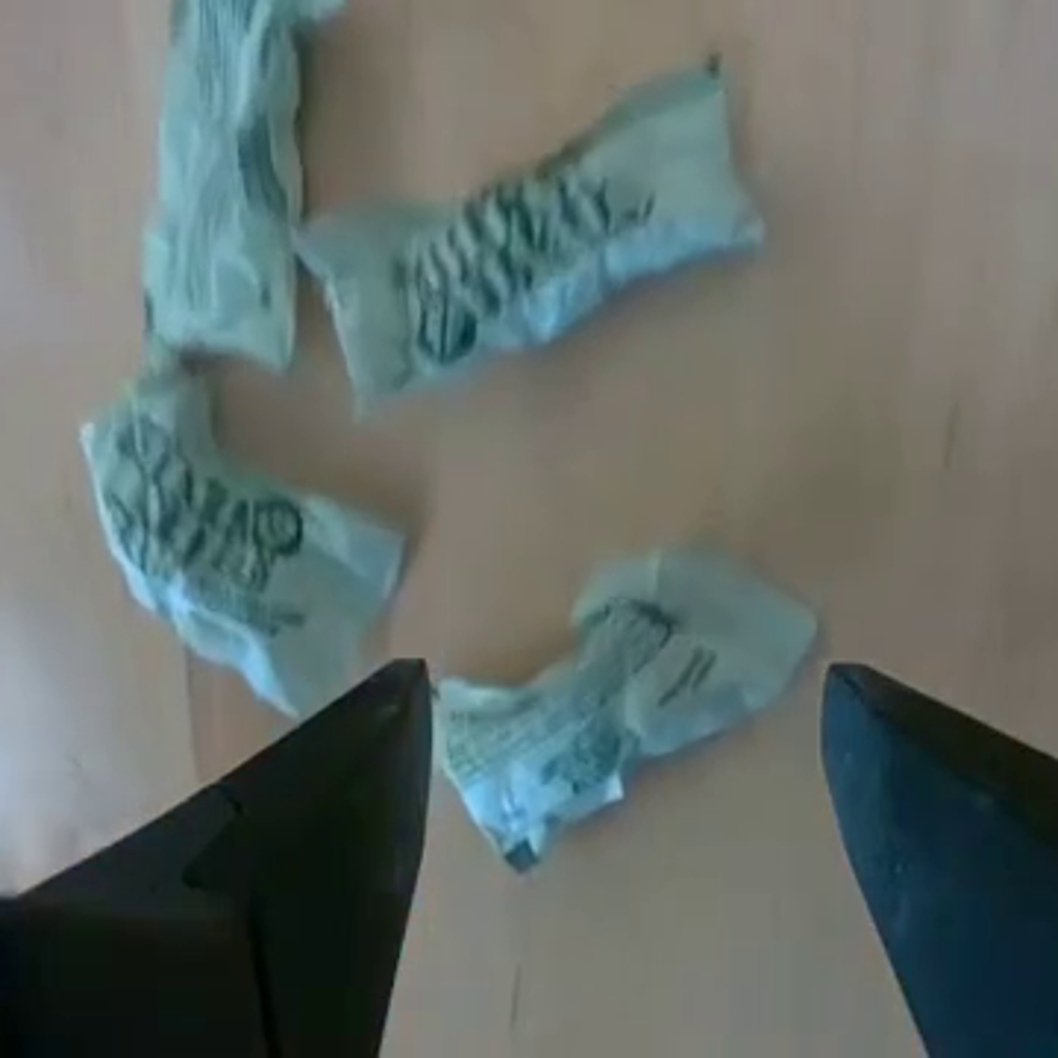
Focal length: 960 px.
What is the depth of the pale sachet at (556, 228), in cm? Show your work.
True size ≈ 5.1 cm
Edge pixels: (336, 320), (730, 156)
Size in the image = √((730 − 336)² + (320 − 156)²) = 427 px
Depth = focal length × true size / size in the image = 960 × 5.1 / 427 = 11.5 cm
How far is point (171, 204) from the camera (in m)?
0.130
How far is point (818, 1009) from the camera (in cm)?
12.7
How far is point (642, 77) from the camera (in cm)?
11.2
